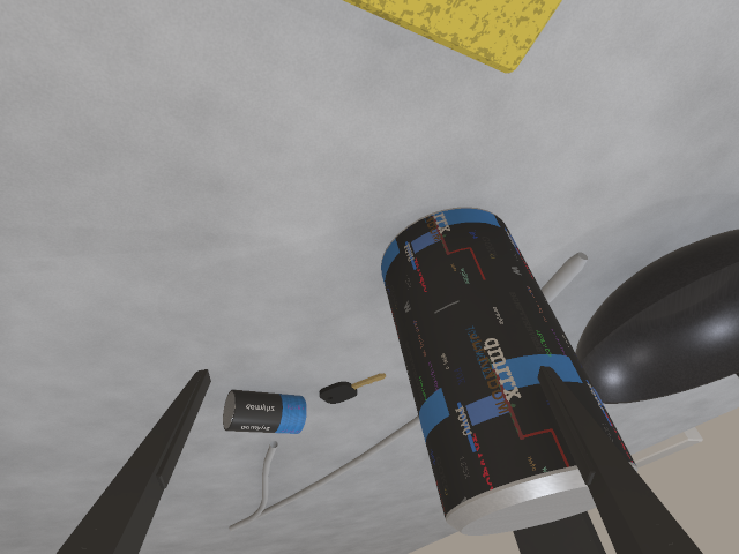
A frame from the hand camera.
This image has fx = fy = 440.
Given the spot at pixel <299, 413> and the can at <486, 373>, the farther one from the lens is the spot at pixel <299, 413>.
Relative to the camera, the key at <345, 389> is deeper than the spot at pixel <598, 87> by 0.150 meters.
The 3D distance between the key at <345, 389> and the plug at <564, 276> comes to 0.166 meters.
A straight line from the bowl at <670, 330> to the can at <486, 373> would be 0.258 meters long.
